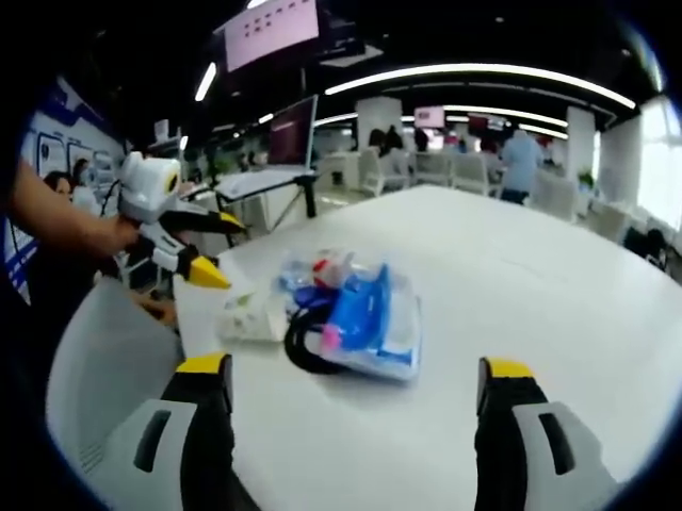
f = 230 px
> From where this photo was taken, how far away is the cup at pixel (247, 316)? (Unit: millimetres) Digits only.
246
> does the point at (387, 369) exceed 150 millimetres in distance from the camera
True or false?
true
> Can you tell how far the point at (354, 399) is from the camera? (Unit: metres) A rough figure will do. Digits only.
0.20
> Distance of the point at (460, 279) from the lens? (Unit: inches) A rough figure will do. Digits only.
15
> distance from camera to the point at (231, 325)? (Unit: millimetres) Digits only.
246
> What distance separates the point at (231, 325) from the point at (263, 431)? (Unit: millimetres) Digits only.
137
